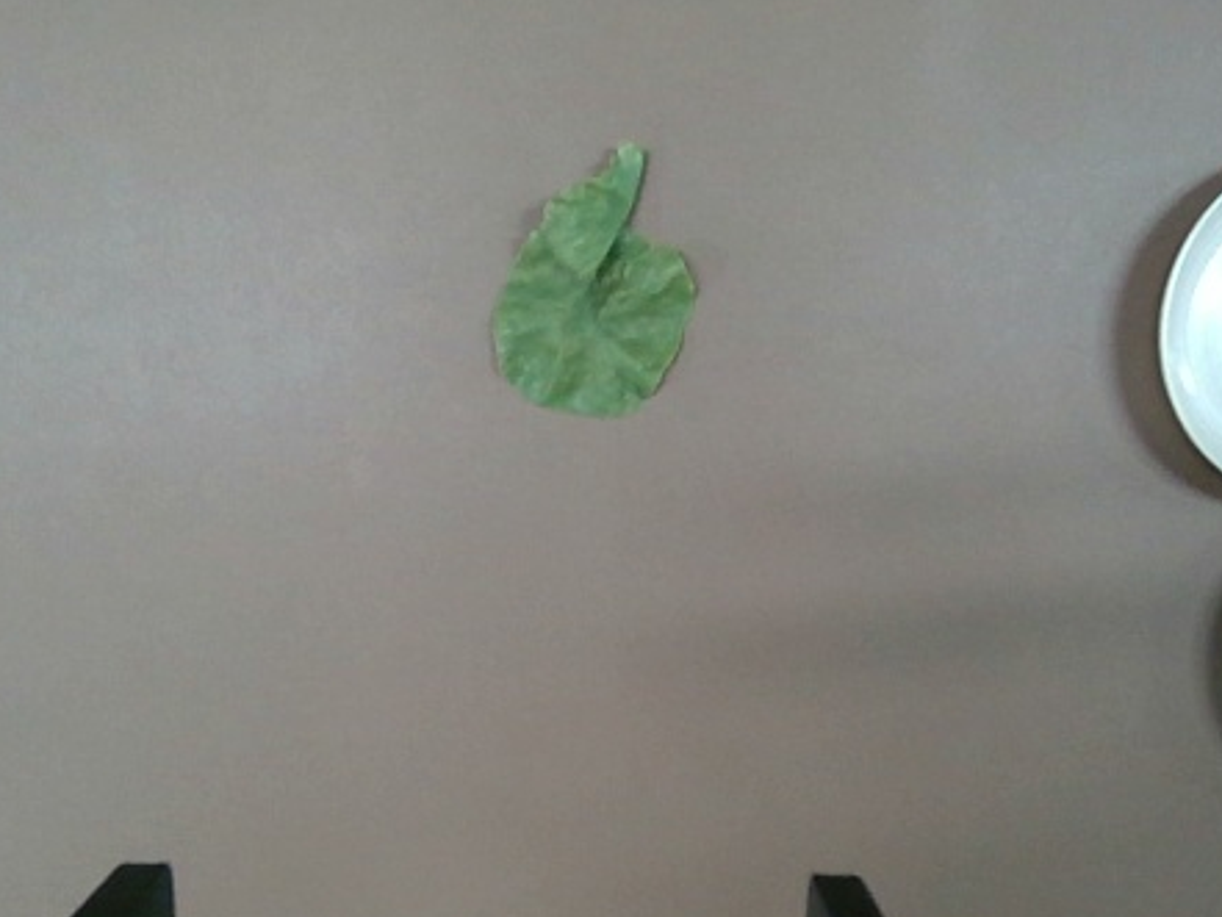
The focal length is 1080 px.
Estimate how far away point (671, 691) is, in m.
0.634
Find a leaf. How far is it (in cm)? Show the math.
Position in the image: (597, 300)
Endpoints: (523, 244), (685, 325)
Size in the image = √((685 - 523)² + (325 - 244)²) = 181 px
Actual size ≈ 10.0 cm
Distance = focal length × actual size / size in the image = 1080 × 10.0 / 181 = 59.7 cm
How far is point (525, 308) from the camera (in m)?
0.601
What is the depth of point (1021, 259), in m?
0.603
